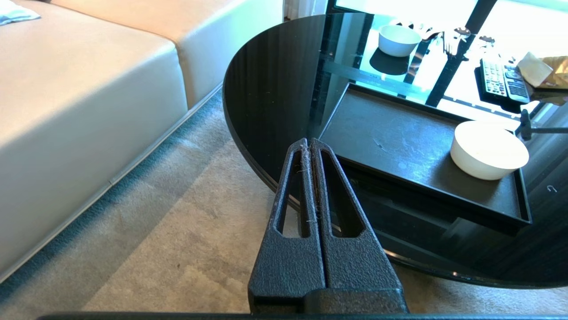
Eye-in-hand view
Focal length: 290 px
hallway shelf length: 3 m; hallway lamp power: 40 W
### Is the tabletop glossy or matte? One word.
glossy

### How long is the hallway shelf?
3 m

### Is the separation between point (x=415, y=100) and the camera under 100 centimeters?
Yes

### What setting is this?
It looks like a carpeted lounge or living area with a sofa.

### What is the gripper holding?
nothing, it's closed and empty

